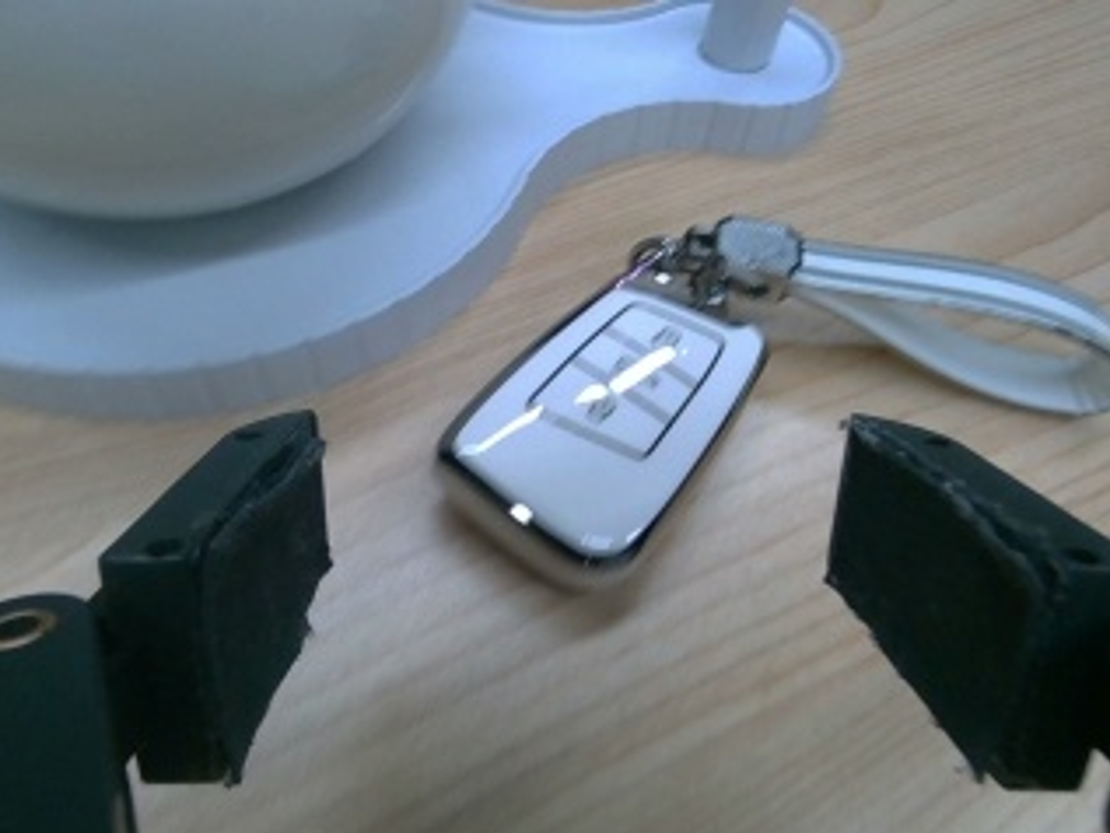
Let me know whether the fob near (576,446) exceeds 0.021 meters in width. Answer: Yes
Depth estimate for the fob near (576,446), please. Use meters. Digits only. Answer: 0.133
